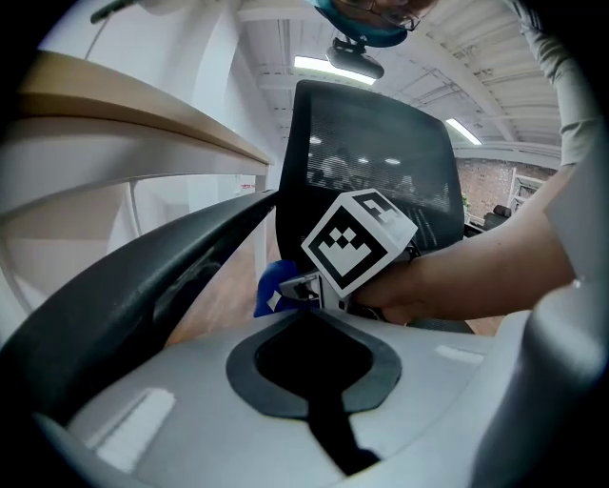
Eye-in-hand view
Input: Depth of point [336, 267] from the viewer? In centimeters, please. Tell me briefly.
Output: I'd estimate 12.0 cm.
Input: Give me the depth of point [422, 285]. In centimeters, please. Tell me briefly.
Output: That's 9.5 cm.
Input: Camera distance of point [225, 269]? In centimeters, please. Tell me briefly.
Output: Depth: 108.9 cm.
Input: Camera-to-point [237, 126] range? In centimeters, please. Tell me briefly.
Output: 186.3 cm.
